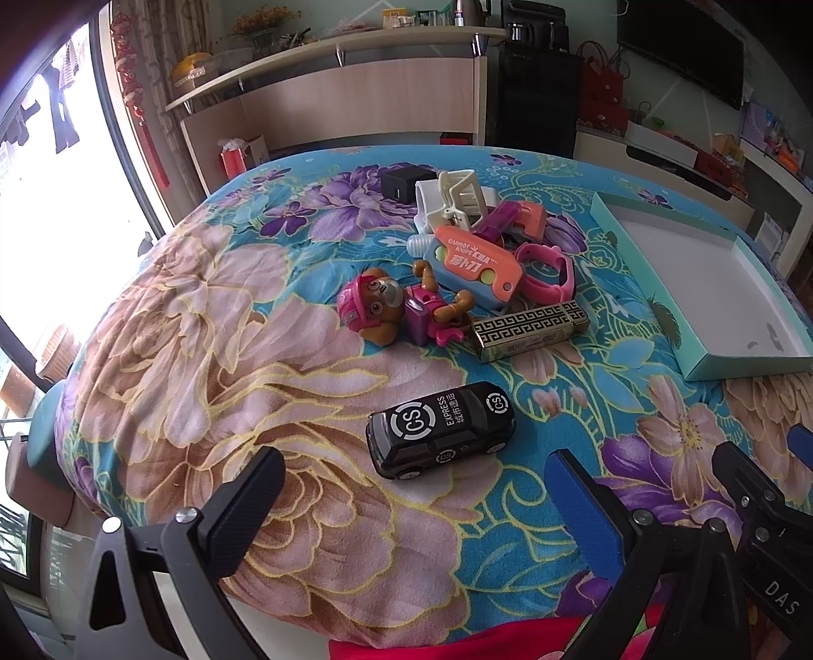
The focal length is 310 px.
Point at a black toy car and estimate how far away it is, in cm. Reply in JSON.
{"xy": [441, 429], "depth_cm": 12.7}
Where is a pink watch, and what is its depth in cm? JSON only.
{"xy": [552, 272], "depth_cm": 22.6}
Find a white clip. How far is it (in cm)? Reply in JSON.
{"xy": [455, 198], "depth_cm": 21.3}
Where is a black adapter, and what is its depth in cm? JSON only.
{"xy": [404, 182], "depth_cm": 28.5}
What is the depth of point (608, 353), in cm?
17.4
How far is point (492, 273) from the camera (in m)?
0.191
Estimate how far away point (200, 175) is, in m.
0.984
